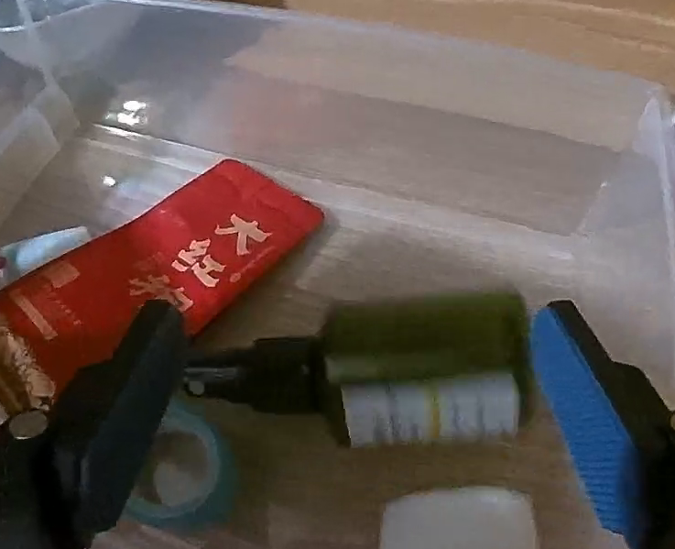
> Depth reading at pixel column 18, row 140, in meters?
0.221
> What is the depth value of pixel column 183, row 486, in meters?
0.152
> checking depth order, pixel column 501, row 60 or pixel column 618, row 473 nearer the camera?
pixel column 618, row 473
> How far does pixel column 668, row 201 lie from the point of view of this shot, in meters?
0.126
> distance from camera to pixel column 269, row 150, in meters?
0.225
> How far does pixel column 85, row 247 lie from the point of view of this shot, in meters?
0.187
